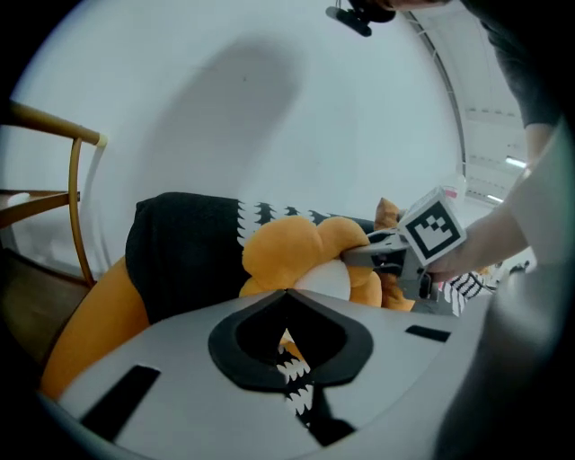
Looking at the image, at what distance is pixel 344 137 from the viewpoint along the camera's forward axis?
0.314 metres

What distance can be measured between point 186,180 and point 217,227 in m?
0.114

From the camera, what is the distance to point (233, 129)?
215 millimetres

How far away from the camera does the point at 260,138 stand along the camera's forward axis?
0.791 ft

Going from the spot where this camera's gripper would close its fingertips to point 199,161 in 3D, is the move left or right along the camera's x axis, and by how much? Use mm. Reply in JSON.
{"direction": "left", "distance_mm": 175}

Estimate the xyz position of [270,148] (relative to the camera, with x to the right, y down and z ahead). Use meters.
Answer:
(-0.039, -0.158, 0.257)

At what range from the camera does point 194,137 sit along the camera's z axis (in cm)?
19.1

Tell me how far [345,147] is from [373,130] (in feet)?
0.504

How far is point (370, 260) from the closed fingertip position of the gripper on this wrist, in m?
0.125

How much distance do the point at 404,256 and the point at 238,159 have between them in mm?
315

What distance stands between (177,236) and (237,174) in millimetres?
156

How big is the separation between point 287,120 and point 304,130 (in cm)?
4.5

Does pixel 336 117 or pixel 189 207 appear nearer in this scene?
pixel 189 207

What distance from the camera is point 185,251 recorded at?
0.186 meters

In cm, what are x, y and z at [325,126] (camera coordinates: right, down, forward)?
(8.7, -24.3, 28.5)

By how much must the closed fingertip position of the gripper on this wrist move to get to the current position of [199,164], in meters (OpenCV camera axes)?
(-0.176, -0.165, 0.102)

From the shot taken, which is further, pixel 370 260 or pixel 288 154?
pixel 288 154

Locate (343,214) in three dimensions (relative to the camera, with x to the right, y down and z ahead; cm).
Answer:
(16.5, -3.4, 40.1)

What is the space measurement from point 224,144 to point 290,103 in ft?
0.551

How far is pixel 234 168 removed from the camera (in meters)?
0.241

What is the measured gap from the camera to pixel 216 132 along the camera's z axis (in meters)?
0.205

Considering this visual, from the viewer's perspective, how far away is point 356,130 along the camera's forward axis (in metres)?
0.322

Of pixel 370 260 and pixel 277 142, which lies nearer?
pixel 370 260

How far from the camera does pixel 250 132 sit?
22.9 cm
